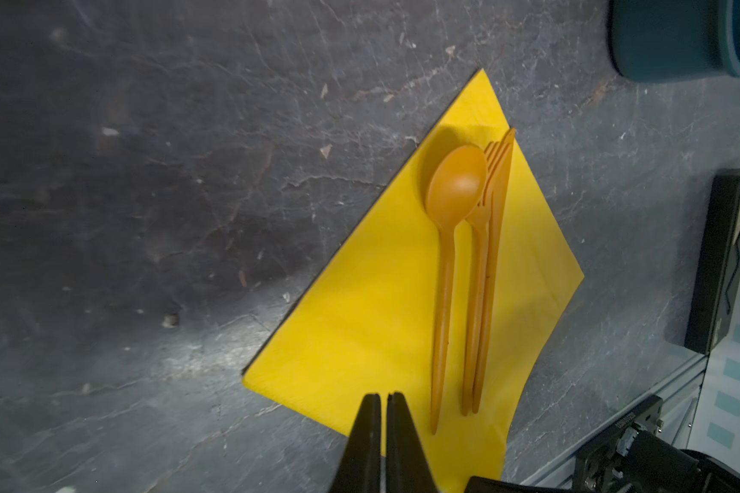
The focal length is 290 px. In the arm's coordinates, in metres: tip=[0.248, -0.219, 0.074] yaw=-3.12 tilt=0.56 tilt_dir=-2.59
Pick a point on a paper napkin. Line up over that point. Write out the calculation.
Paper napkin: pixel (366, 319)
Going straight down, the gripper lands at: (320, 330)
Error right in the picture ~ 0.027 m
Error up in the picture ~ 0.000 m
Picture right, in the arm's axes = (cos(yaw), sin(yaw)) = (cos(-3.12), sin(-3.12)) = (-1.000, -0.022)
Picture up, in the arm's axes = (-sin(yaw), cos(yaw)) = (0.022, -1.000)
Move = error right * picture right + error up * picture up = 0.027 * (-1.000, -0.022) + 0.000 * (0.022, -1.000) = (-0.027, -0.001) m
Target = tip + move = (0.248, -0.219) + (-0.027, -0.001) = (0.221, -0.220) m
Length of the move = sqrt((-0.027)**2 + (-0.001)**2) = 0.027 m
Lined up to begin with (within 0.02 m)? 0.027 >= 0.02, so no
